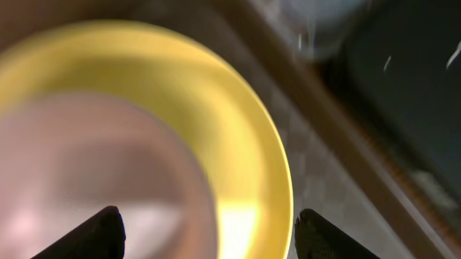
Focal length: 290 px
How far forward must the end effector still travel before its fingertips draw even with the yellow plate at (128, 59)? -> Approx. 10.1 centimetres
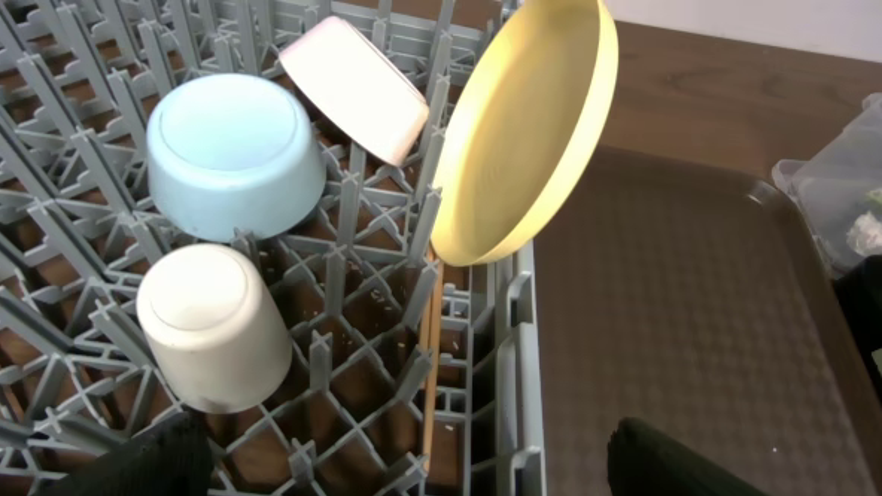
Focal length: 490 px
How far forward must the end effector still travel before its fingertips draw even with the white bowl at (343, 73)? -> Approx. 26.7 centimetres
